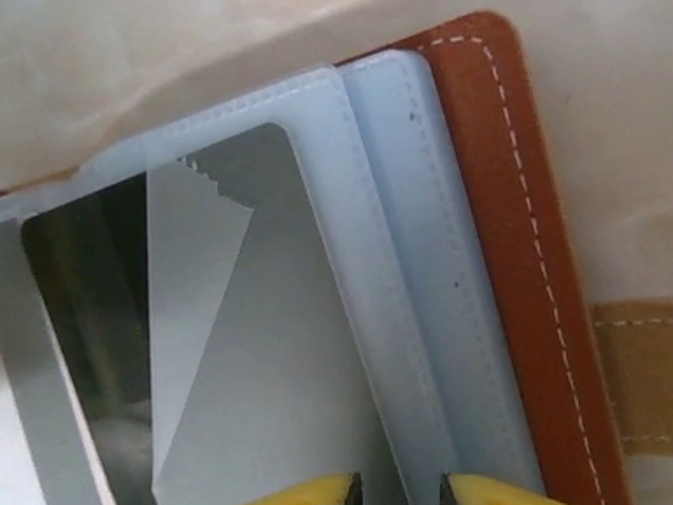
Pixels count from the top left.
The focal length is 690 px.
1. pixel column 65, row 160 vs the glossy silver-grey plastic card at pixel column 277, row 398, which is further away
Pixel column 65, row 160
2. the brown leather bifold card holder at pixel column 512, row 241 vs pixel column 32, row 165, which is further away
Pixel column 32, row 165
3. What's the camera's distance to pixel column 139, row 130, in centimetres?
12.5 centimetres
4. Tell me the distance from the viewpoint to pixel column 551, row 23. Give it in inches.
3.7 inches
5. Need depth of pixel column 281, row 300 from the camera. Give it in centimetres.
10.4 centimetres
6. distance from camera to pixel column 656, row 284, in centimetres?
9.2 centimetres
